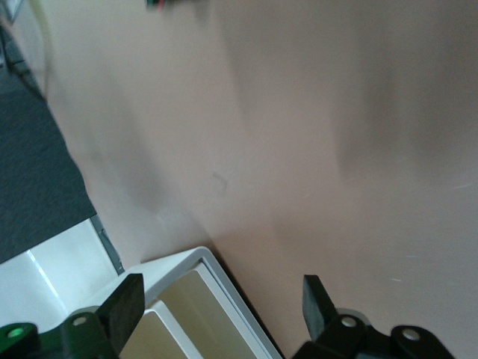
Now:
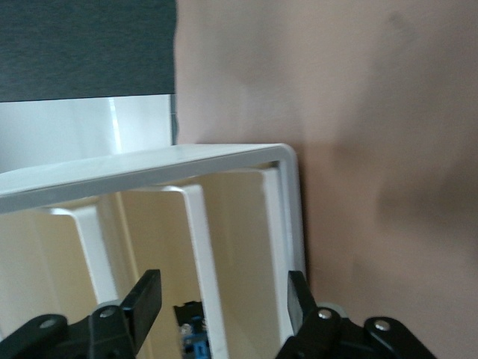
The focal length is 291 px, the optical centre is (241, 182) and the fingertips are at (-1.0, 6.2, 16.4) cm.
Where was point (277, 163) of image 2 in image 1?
[201, 259]
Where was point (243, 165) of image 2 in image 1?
[185, 270]
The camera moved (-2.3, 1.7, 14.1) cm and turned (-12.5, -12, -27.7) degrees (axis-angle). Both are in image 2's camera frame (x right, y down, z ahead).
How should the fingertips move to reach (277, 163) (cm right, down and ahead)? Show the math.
In image 1: (201, 259)
Lens distortion: small
With the camera's turn undone = (201, 259) rotated by (12.5, 12, 27.7) degrees = (245, 183)
Disparity in x = 245 − 277 = -32 px
Pixels from centre = 245 − 241 = 4 px
Depth = (focal length × move right − pixels from centre × move ahead) / disparity = (291 × (-2.3) − 4 × 14.1) / (-32) = (-669.3 − 56.4) / (-32) = -725.7 / (-32) = 22.7 cm
Right of the camera = (x − centre x) × depth / focal length = (277 − 241) × 22.7 / 291 = 2.8 cm
Down from the camera = (y − centre y) × depth / focal length = (163 − 182) × 22.7 / 291 = -1.5 cm
Offset = (right, down, depth) − fingertips = (2.8, -1.5, 22.7) − (-1.0, 6.2, 16.4) = (3.8, -7.7, 6.3) cm
If I closed now, would that point be between the fingertips? no
